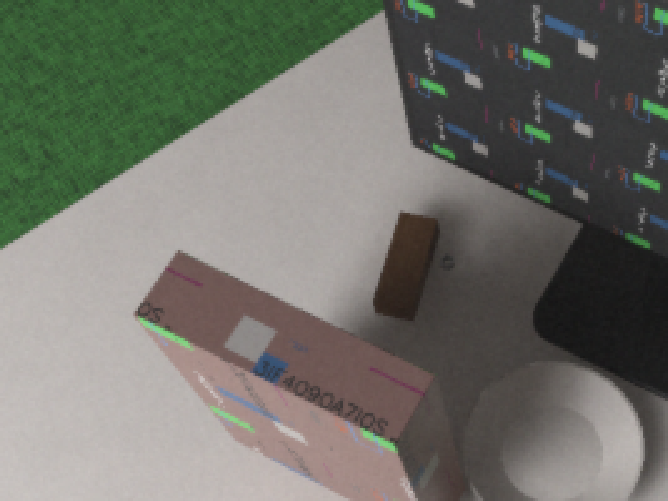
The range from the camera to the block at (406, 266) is 108 centimetres.
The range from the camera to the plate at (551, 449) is 100 centimetres.
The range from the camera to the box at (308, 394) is 77 centimetres.
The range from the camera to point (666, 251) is 95 centimetres.
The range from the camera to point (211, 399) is 94 centimetres.
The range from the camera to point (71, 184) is 210 centimetres.
